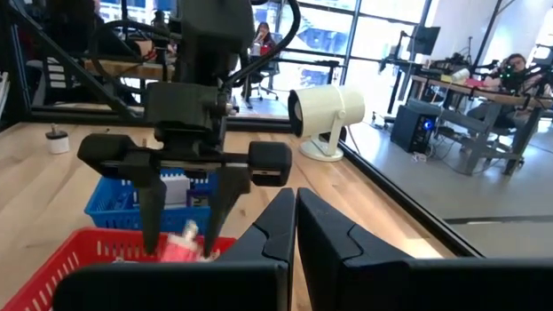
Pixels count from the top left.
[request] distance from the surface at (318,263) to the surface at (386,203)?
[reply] 1.6 feet.
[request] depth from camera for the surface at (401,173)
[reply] 9.0 feet.
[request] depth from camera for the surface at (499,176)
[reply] 9.8 feet.
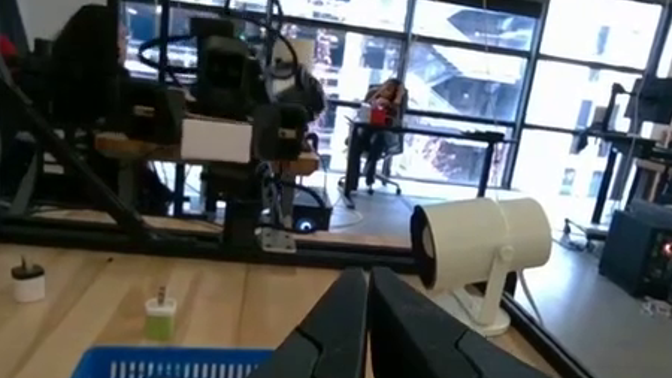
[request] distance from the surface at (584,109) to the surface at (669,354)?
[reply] 8.2 feet.
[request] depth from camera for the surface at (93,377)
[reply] 1.2 feet.
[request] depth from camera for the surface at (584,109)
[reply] 14.0 feet.
